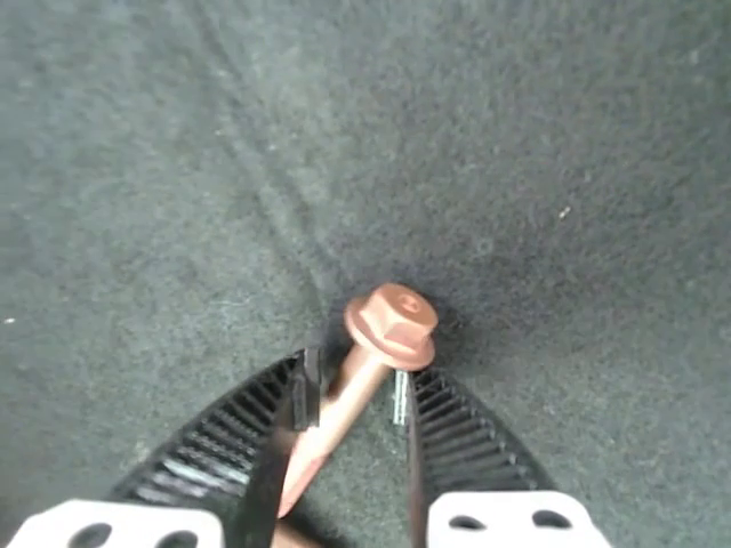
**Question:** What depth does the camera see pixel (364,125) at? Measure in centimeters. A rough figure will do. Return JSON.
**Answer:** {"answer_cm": 11}

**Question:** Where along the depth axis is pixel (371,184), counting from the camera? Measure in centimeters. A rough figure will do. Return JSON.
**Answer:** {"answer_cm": 12}

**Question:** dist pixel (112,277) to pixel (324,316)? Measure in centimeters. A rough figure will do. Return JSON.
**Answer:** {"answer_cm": 6}

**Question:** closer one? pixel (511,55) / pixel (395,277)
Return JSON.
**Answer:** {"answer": "pixel (511,55)"}

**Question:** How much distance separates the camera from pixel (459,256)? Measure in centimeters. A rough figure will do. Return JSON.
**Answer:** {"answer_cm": 12}

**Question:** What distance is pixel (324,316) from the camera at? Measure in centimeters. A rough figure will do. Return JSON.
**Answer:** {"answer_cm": 14}

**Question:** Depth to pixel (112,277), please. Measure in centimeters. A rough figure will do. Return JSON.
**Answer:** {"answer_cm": 14}

